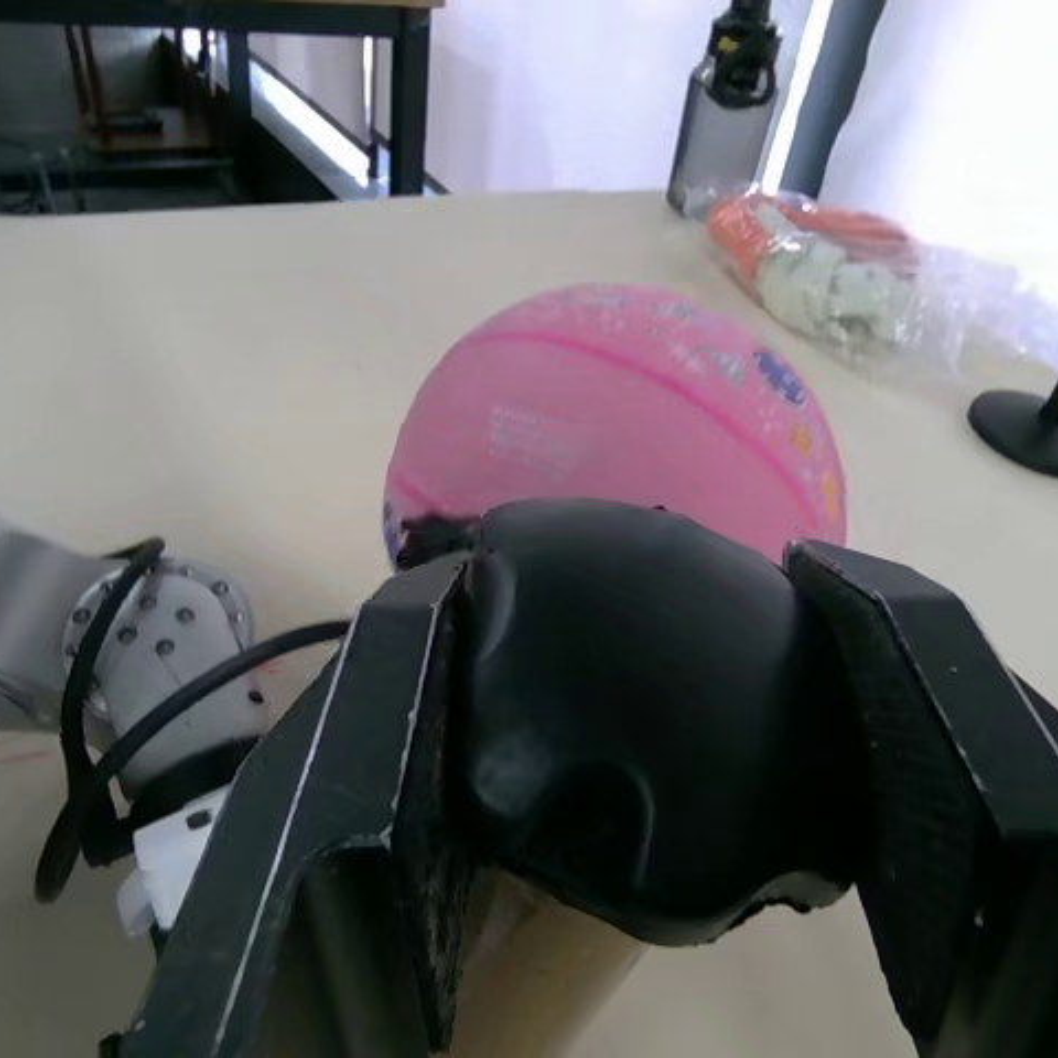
Could a parallel gripper set to 6 cm close around the black handle?
1. Yes
2. No
=> 1
Looking at this photo, what's the depth of the black handle?
1. 7 cm
2. 3 cm
3. 2 cm
=> 1
